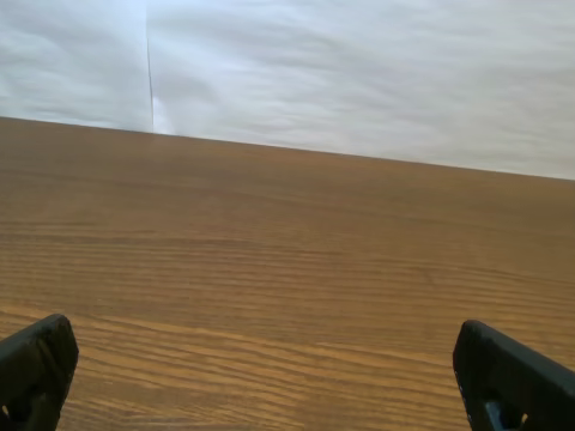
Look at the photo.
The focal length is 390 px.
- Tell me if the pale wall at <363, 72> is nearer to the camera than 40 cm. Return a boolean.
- False
